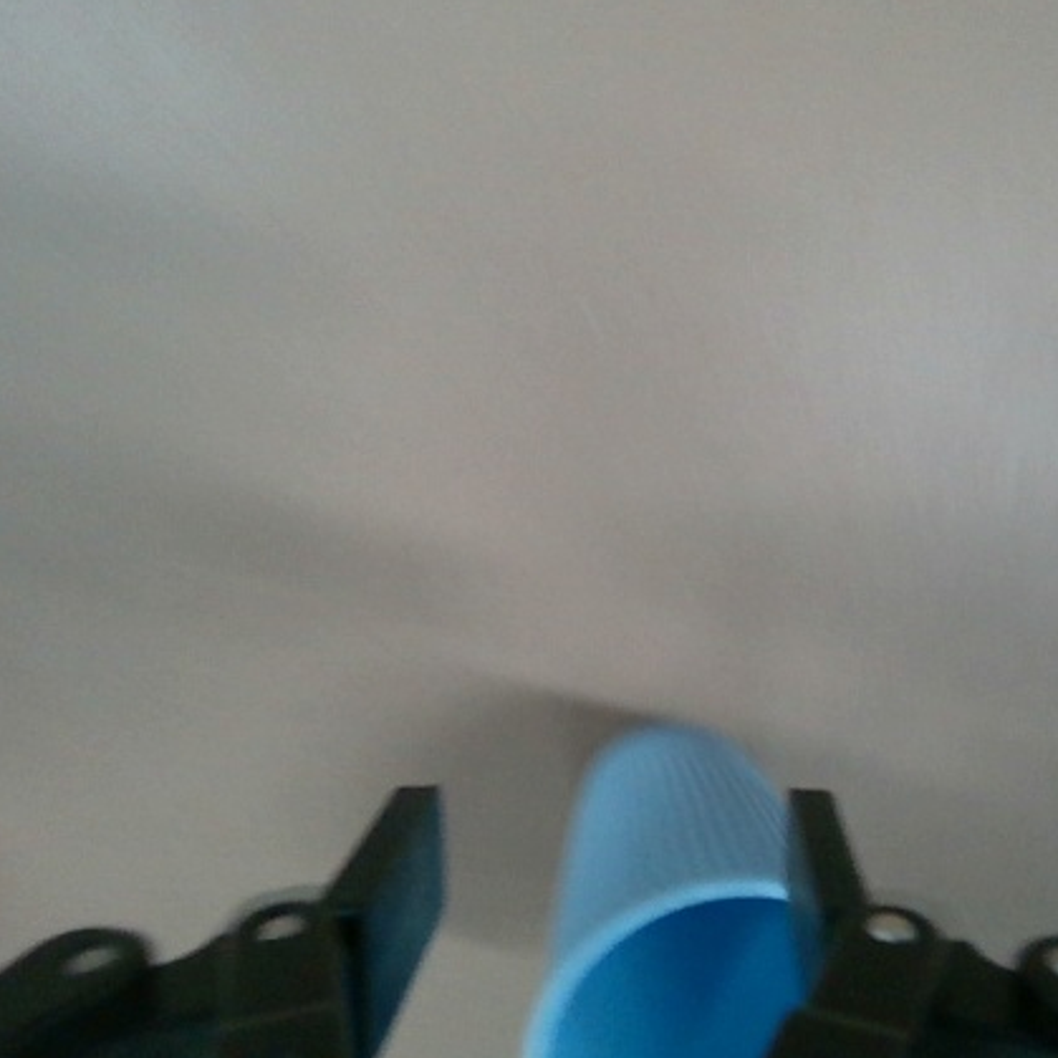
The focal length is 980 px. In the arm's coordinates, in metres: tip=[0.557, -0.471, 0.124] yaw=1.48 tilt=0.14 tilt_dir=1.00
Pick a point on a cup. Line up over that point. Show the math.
Cup: pixel (609, 1006)
Where the gripper would land: (584, 652)
Offset right in the picture ≈ 0.001 m
Offset up in the picture ≈ -0.059 m
Picture right, in the arm's axes = (cos(yaw), sin(yaw)) = (cos(1.48), sin(1.48)) = (0.091, 0.996)
Picture up, in the arm's axes = (-sin(yaw), cos(yaw)) = (-0.996, 0.091)
Move = offset right × picture right + offset up × picture up = 0.001 × (0.091, 0.996) + (-0.059) × (-0.996, 0.091) = (0.059, -0.004) m
Goal = tip + move = (0.557, -0.471) + (0.059, -0.004) = (0.616, -0.475) m
Distance to move = √(0.059² + (-0.004)²) = 0.059 m
Lined up to begin with (within 0.02 m)? 0.059 ≥ 0.02, so no
